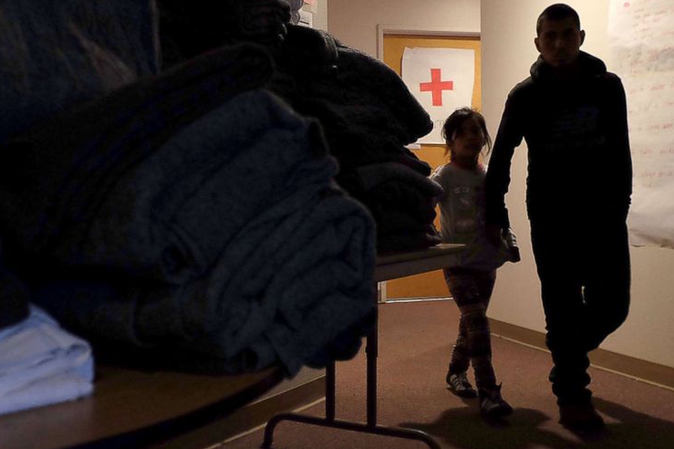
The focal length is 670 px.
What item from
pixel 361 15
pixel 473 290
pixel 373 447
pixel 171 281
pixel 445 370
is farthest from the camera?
pixel 361 15

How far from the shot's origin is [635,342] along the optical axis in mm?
2981

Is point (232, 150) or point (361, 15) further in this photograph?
point (361, 15)

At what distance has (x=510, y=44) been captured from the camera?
12.2 ft

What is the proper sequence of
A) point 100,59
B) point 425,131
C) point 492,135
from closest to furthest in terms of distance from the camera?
point 100,59 → point 425,131 → point 492,135

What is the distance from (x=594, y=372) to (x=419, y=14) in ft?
10.5

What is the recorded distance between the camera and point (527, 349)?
11.7 ft

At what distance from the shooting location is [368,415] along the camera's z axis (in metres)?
2.17

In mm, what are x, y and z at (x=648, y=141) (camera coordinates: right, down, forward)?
(1304, -346, 2836)

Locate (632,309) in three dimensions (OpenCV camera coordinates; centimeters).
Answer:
(130, 37, 299)

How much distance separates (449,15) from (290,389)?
375cm

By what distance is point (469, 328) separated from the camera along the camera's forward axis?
267 centimetres

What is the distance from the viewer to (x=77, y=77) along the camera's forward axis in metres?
0.65

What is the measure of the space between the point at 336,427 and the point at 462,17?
4.03 metres

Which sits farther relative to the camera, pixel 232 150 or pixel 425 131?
pixel 425 131

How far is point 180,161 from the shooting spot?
0.49 m

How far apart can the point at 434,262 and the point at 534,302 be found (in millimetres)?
2462

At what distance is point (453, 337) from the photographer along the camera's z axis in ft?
13.1

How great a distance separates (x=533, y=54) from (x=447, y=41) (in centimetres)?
187

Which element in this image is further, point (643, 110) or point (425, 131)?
point (643, 110)

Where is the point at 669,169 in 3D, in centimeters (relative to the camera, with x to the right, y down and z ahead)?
(135, -22, 275)

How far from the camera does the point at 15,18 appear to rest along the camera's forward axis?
624 millimetres

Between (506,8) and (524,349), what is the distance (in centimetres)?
188
